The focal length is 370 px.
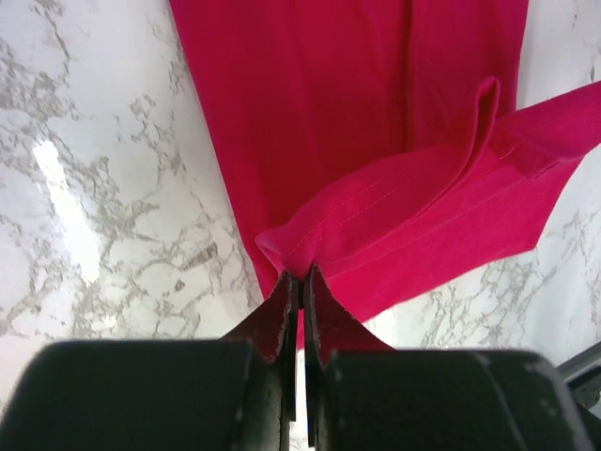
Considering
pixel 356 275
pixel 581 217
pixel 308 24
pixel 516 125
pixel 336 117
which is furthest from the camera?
pixel 581 217

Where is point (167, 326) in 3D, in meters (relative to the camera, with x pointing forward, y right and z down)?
(0.229, -0.086, 0.062)

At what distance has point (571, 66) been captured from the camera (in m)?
0.298

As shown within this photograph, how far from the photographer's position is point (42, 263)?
0.619ft

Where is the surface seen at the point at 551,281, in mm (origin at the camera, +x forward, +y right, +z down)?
(396, 268, 59)

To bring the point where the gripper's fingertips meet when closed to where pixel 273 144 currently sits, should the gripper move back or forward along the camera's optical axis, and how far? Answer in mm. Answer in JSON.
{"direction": "forward", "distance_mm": 64}

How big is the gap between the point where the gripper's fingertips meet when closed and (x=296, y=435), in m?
0.073

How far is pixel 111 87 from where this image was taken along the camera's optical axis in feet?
0.575

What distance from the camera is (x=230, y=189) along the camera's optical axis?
21.3 centimetres

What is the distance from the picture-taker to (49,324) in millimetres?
200

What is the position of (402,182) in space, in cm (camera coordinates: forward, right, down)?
(16.8, 4.4, -2.0)

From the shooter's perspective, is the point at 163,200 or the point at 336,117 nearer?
the point at 163,200

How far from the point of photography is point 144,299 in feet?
0.712

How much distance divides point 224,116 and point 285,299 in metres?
0.131

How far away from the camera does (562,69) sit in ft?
0.967

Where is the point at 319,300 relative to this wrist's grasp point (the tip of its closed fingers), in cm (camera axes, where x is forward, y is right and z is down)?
(-4.8, 0.6, 0.2)

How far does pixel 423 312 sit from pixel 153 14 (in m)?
0.293

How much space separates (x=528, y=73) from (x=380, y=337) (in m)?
0.241

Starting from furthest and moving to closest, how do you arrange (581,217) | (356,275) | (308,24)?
(581,217), (356,275), (308,24)

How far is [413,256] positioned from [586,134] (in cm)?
13.1

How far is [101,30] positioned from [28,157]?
0.224ft

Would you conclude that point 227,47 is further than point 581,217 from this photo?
No

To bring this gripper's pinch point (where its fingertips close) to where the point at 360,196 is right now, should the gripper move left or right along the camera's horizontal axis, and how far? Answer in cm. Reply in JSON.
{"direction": "right", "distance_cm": 2.6}

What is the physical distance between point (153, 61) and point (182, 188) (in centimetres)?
6.5

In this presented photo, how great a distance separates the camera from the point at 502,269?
352 mm

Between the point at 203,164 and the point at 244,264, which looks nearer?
the point at 203,164

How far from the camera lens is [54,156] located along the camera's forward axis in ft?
0.575
